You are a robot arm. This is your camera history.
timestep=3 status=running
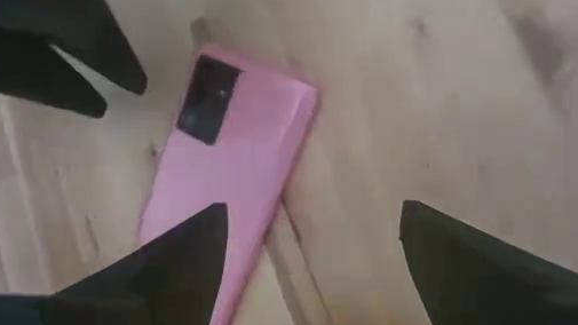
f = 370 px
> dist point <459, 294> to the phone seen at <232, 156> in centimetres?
12.4
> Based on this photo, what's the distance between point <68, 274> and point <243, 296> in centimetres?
13.7
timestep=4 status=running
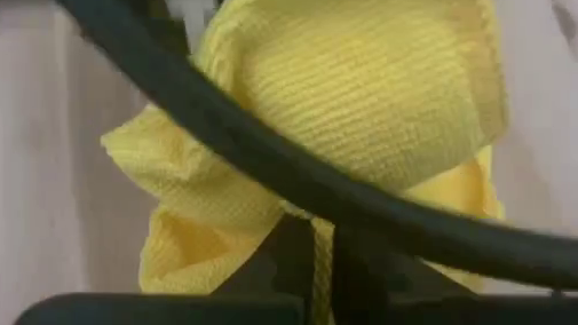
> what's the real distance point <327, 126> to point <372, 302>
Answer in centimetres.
3.8
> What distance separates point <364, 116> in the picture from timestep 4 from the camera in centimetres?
8.3
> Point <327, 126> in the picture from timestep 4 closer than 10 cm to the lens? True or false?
True.
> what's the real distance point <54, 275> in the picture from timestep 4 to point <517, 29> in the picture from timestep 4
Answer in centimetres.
31.0
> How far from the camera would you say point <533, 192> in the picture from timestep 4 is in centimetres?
21.1
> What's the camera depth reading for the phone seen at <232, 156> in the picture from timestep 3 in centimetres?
18.2
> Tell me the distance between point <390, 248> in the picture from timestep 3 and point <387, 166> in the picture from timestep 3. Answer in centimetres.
3.4
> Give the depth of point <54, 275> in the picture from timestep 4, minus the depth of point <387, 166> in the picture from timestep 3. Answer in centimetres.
4.5
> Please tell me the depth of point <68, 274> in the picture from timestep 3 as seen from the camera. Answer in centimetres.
24.4
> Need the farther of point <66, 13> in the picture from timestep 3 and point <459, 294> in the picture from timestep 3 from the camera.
point <66, 13> in the picture from timestep 3
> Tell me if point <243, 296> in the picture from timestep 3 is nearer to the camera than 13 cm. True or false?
False.
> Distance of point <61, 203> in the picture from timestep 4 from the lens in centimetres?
20.9
